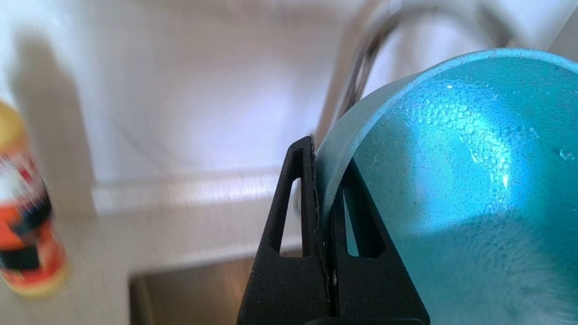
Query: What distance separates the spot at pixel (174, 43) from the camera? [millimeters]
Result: Approx. 383 millimeters
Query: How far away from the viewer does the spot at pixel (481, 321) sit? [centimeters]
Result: Approx. 15.9 centimeters
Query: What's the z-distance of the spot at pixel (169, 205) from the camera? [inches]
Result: Approx. 19.3 inches
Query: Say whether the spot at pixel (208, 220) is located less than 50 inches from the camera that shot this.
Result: Yes
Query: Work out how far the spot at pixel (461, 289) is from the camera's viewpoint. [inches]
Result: Approx. 6.6 inches
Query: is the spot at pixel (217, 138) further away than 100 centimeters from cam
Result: No
